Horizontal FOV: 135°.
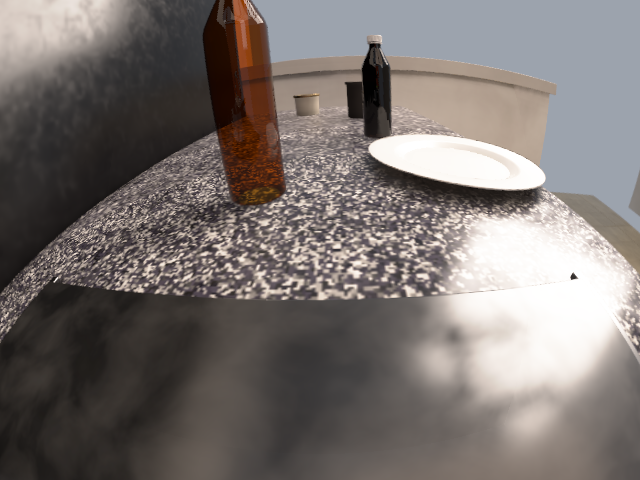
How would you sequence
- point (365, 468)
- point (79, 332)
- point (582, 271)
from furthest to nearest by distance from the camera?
point (582, 271)
point (79, 332)
point (365, 468)

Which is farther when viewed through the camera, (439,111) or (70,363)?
(439,111)

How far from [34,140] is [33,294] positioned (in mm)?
241

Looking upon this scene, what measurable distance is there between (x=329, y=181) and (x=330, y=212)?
3.33 inches

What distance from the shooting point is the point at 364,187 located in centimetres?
31.1

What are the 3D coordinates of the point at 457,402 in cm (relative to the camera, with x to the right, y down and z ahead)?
(5.8, 6.8, 9.0)

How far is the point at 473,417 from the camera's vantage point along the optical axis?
0.270ft

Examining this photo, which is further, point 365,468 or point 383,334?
point 383,334

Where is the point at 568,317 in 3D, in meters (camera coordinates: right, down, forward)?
(0.149, 0.047, 0.111)

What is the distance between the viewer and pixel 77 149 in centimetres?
31.9

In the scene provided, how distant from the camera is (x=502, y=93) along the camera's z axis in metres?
1.274

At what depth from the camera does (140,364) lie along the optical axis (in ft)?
0.371

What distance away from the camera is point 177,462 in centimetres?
7.3

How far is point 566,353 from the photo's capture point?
3.65 inches

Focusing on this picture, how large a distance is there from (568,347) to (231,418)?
172 millimetres

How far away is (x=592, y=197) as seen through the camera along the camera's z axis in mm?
2265

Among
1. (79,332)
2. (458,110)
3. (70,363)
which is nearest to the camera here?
(70,363)

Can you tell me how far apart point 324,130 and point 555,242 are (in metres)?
0.569

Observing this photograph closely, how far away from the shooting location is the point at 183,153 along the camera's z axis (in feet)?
1.998

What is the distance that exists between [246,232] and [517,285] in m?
0.229

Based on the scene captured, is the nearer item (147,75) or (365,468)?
(365,468)

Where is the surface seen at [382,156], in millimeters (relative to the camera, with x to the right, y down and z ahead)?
(87, -116, 359)

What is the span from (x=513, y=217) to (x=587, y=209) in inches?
132.41
